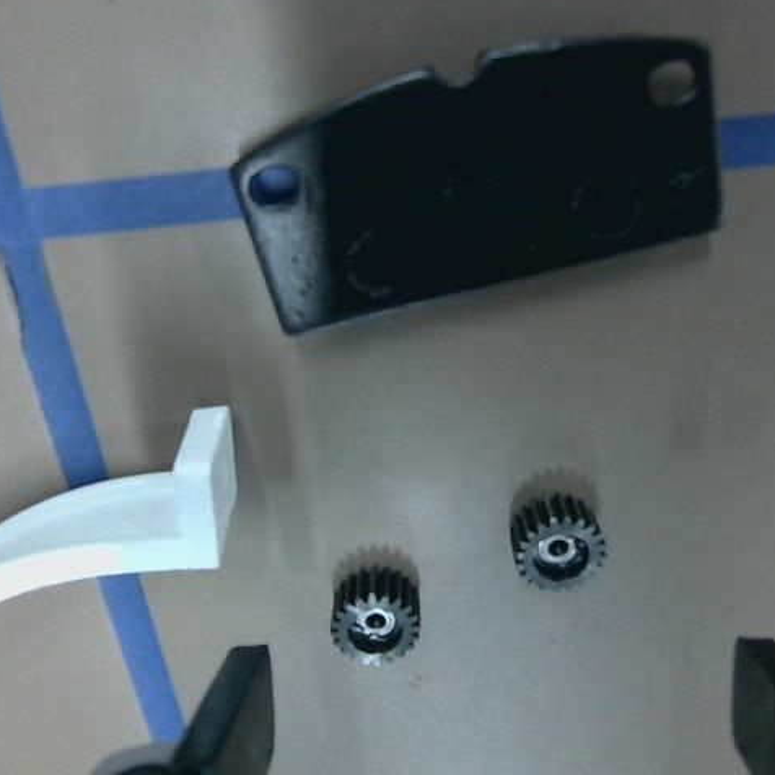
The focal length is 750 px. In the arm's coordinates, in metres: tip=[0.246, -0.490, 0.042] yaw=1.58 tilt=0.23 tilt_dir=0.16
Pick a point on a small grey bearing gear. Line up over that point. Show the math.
Small grey bearing gear: pixel (375, 627)
Going straight down, the gripper lands at: (483, 569)
Error right in the image ≈ -0.028 m
Error up in the image ≈ -0.012 m
Image right, in the arm's axes = (cos(yaw), sin(yaw)) = (cos(1.58), sin(1.58)) = (-0.009, 1.000)
Image up, in the arm's axes = (-sin(yaw), cos(yaw)) = (-1.000, -0.009)
Move = error right × image right + error up × image up = -0.028 × (-0.009, 1.000) + (-0.012) × (-1.000, -0.009) = (0.012, -0.028) m
Goal = tip + move = (0.246, -0.490) + (0.012, -0.028) = (0.258, -0.518) m
Distance to move = √(0.012² + (-0.028)²) = 0.030 m
Lined up to begin with (within 0.02 m)? 0.030 ≥ 0.02, so no
